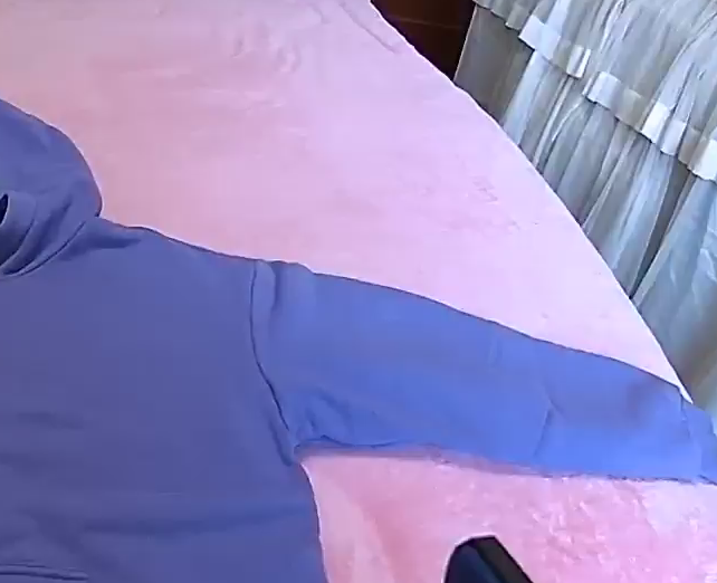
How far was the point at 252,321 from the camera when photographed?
1.811ft

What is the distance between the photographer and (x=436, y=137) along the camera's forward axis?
0.95 metres

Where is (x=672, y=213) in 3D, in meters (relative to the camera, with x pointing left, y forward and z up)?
(-0.659, 1.307, 0.163)

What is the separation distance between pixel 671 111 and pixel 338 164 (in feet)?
2.69

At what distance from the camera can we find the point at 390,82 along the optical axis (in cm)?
111.6

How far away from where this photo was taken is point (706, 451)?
0.56 metres

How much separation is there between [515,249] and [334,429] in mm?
355

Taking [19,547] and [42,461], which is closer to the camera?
[19,547]

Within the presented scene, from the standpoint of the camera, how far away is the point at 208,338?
0.53 meters

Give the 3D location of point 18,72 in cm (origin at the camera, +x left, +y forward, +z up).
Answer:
(52.8, 97.3, 36.9)

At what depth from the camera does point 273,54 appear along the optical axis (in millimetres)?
1162

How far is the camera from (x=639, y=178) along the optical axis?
1.34 metres

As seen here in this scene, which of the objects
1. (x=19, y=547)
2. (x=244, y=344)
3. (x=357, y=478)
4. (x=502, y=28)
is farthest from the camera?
(x=502, y=28)

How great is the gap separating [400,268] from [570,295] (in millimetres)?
191

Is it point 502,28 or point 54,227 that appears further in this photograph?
point 502,28

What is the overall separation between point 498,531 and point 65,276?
0.41 m

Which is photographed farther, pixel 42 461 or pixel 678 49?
pixel 678 49

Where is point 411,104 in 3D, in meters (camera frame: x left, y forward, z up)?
(-0.092, 1.037, 0.285)

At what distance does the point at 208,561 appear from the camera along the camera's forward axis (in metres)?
0.38

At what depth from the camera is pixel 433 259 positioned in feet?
2.29

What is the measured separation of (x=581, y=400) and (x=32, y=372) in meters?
0.45

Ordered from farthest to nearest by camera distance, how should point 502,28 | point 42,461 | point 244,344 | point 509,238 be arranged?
point 502,28, point 509,238, point 244,344, point 42,461

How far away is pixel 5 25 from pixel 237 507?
1210 millimetres
